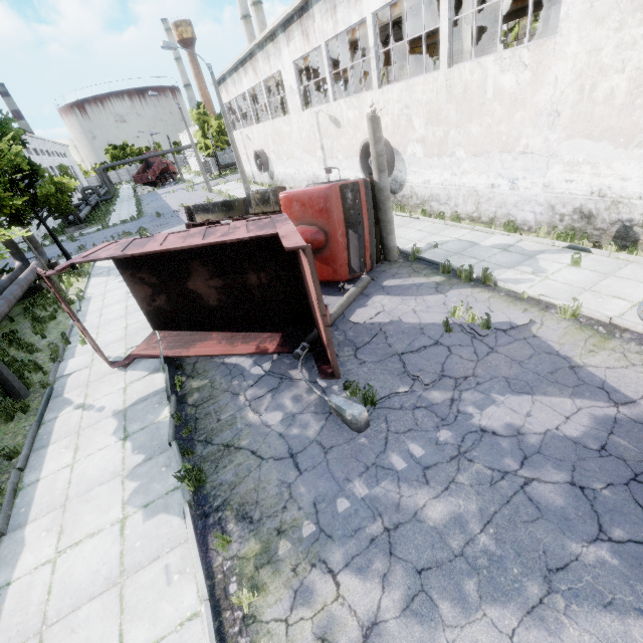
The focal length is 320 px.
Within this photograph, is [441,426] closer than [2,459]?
Yes

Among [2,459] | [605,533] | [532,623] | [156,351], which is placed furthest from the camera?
[156,351]

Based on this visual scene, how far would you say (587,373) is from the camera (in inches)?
233

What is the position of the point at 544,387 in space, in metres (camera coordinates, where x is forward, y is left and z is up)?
(5.86, -4.05, -1.20)

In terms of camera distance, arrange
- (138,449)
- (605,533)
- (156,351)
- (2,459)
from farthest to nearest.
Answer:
(156,351) → (2,459) → (138,449) → (605,533)

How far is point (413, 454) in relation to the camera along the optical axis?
5277 millimetres

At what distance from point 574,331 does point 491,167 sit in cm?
753

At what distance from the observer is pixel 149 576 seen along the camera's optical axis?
455 cm

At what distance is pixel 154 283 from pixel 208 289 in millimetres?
1727

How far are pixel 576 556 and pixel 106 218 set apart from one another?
45.8m

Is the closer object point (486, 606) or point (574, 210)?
point (486, 606)

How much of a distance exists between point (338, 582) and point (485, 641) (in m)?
1.66

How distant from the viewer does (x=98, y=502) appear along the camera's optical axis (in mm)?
5699

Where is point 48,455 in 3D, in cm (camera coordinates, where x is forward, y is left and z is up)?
(696, 591, -290)

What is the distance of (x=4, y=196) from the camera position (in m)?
7.78

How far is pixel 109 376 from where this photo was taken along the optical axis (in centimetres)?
912

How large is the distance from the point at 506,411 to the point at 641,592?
2.54m

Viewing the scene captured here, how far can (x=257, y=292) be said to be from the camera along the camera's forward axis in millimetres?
8977

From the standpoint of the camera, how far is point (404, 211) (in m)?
15.9

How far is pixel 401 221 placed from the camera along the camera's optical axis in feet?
50.0

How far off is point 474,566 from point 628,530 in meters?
1.90

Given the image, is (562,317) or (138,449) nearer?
(138,449)

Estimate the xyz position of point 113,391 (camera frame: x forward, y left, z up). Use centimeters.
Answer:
(847, 549, -184)
